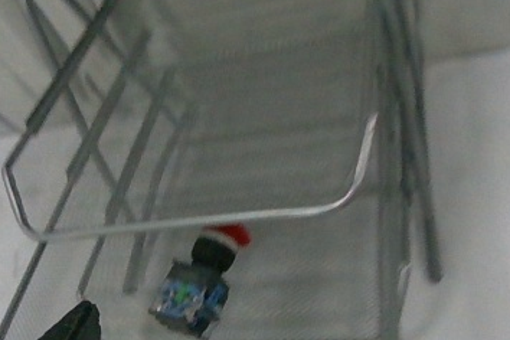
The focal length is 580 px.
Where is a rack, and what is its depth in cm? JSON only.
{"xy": [232, 52], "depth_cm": 60.2}
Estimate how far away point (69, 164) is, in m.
0.464
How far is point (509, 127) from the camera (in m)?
0.543
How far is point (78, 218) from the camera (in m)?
0.508
